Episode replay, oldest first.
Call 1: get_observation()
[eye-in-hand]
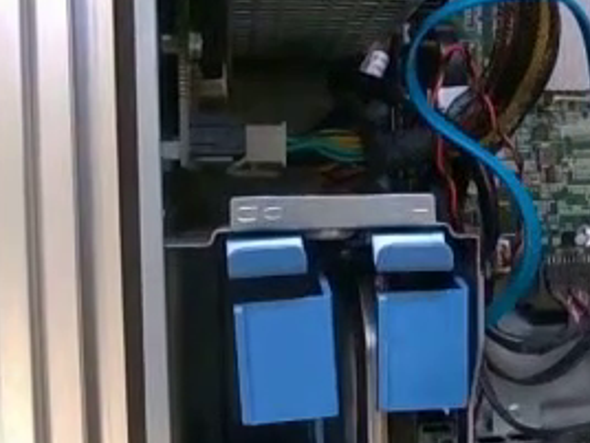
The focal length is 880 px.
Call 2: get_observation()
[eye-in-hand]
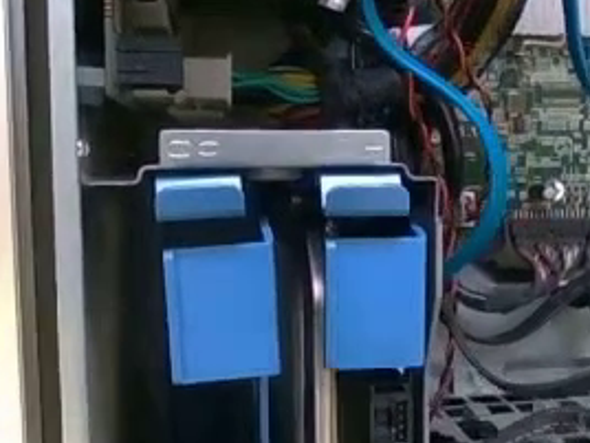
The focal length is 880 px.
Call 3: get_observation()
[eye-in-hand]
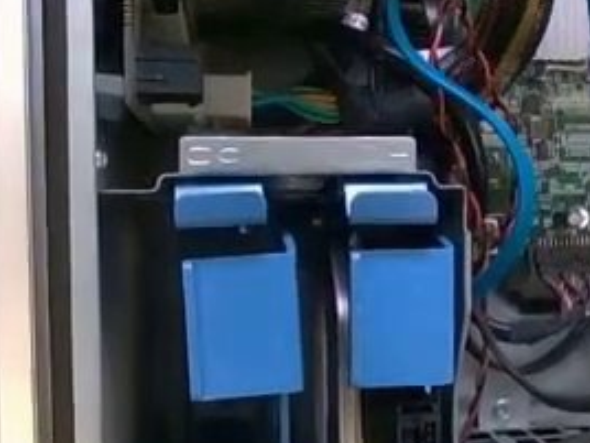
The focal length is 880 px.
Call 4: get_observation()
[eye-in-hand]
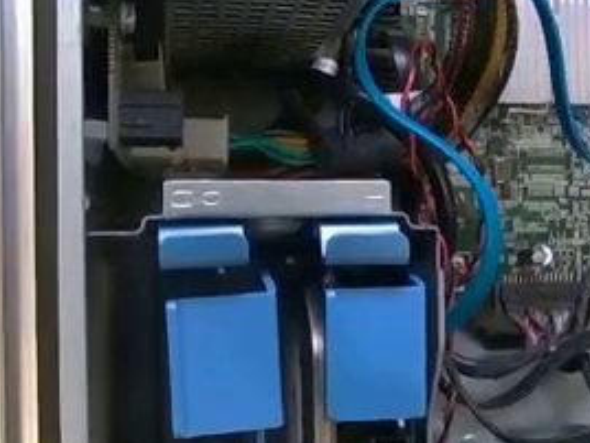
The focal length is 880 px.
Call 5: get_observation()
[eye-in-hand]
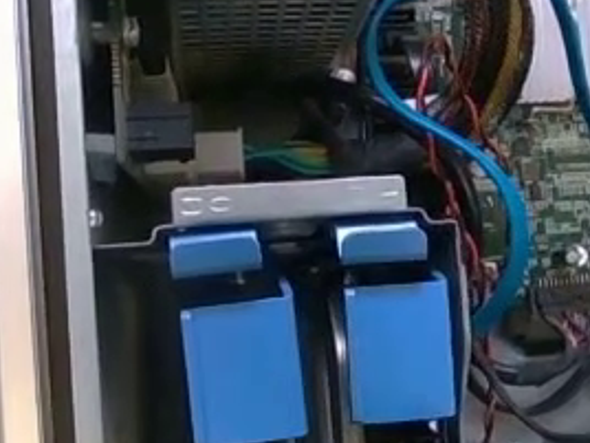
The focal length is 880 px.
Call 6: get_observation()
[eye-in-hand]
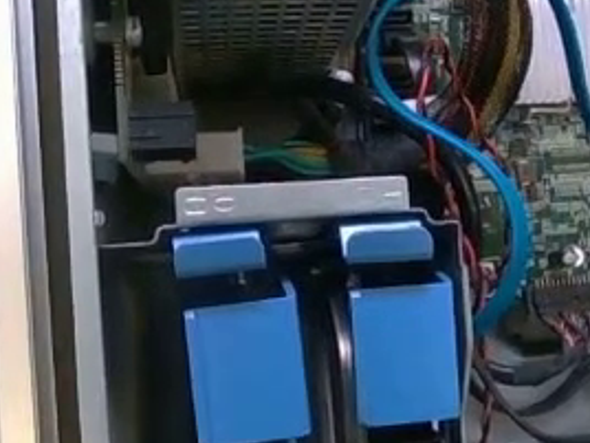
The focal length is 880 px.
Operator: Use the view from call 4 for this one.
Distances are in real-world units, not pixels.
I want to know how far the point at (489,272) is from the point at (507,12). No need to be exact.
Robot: 8 centimetres
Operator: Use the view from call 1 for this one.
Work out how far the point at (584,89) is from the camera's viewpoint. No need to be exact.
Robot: 32 centimetres
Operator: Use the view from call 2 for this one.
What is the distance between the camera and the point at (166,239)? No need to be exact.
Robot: 17 centimetres
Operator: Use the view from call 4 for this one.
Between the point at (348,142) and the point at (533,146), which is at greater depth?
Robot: the point at (533,146)
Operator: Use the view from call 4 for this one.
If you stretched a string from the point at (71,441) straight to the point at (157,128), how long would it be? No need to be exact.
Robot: 7 centimetres
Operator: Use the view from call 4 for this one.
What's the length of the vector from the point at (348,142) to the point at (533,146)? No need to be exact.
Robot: 10 centimetres
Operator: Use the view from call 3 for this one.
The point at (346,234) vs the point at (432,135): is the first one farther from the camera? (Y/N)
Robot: N
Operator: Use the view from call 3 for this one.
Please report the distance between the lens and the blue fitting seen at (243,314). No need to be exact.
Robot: 16 centimetres
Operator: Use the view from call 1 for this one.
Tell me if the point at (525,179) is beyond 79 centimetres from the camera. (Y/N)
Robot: N
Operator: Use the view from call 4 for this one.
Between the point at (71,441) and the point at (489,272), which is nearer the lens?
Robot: the point at (71,441)
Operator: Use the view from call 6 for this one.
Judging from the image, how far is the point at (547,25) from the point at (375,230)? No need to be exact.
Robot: 18 centimetres
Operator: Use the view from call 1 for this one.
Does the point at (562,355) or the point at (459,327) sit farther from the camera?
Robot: the point at (562,355)
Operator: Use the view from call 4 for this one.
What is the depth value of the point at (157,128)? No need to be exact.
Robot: 19 centimetres
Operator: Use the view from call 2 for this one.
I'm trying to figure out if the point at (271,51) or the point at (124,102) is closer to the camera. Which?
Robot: the point at (124,102)
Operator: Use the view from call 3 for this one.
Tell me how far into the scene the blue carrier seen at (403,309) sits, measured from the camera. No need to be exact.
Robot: 16 centimetres
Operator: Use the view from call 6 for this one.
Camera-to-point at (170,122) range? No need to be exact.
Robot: 19 centimetres
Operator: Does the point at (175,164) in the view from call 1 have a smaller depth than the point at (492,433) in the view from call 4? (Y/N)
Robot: Y
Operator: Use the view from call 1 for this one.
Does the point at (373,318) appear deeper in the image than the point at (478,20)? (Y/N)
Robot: N
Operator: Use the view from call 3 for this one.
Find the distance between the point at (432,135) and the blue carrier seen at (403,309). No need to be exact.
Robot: 8 centimetres
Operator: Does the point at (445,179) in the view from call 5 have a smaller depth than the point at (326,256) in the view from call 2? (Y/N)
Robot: N
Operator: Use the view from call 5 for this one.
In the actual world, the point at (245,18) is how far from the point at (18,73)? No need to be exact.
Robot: 12 centimetres
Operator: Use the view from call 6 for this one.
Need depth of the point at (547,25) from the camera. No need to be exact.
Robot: 31 centimetres
